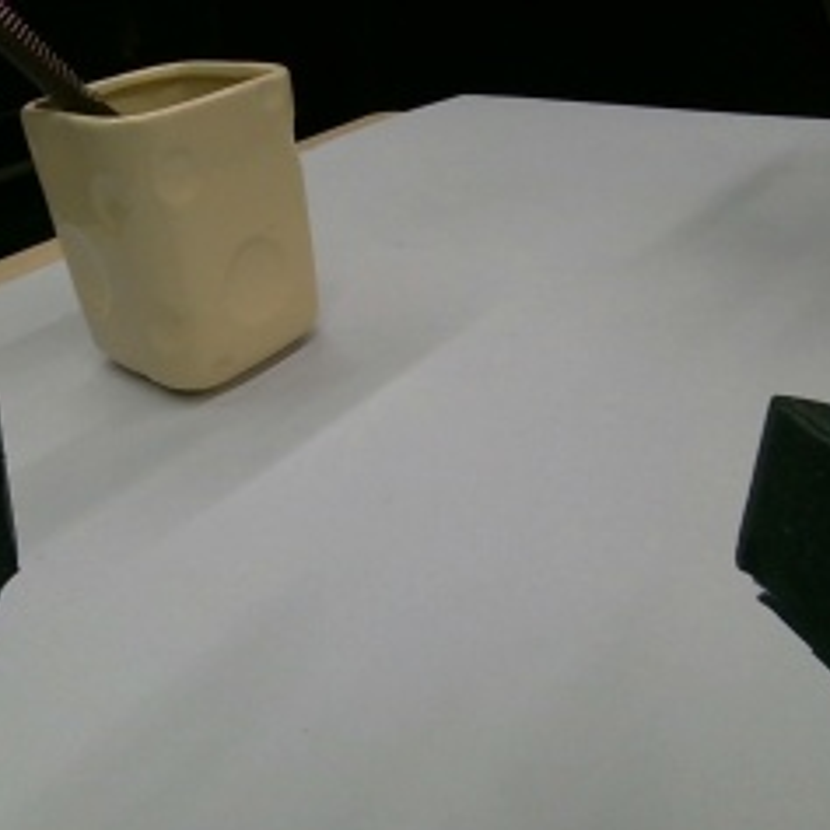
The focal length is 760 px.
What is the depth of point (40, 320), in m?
0.388
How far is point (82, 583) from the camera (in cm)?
22.9
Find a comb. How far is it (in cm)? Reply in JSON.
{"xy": [40, 64], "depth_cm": 25.3}
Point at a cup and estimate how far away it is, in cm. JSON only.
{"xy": [169, 180], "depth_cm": 25.6}
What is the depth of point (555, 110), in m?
0.633
